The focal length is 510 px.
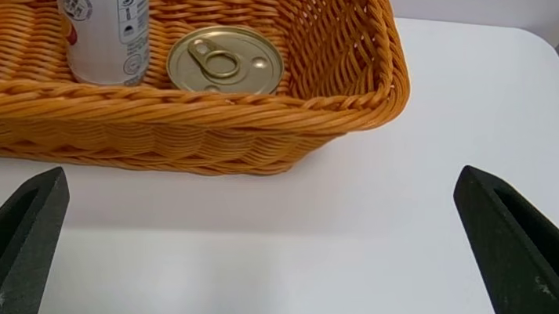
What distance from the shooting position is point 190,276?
27.0cm

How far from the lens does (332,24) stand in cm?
32.9

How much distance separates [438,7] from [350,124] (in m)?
0.254

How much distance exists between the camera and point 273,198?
12.48 inches

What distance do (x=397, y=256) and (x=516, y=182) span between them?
0.371ft

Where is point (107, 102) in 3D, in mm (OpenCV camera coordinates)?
(-74, -24, 215)

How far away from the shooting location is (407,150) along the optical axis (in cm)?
36.5

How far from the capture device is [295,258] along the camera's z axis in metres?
0.292

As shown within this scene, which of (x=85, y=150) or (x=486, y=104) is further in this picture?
(x=486, y=104)

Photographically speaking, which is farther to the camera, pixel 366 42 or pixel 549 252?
pixel 366 42

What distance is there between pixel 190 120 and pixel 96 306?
110mm

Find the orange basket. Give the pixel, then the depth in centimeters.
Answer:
(102, 116), 21.5 centimeters

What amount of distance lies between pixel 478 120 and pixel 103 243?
28.1cm

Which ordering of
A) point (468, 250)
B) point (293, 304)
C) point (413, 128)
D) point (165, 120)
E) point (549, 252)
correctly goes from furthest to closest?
1. point (413, 128)
2. point (468, 250)
3. point (293, 304)
4. point (165, 120)
5. point (549, 252)

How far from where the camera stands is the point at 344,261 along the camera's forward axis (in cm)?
29.8

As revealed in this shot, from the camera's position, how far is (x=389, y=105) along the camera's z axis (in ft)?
0.809

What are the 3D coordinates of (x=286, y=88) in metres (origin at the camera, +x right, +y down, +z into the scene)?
(0.003, -0.045, 0.352)

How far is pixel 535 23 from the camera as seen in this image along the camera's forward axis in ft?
1.555

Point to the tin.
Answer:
(224, 60)
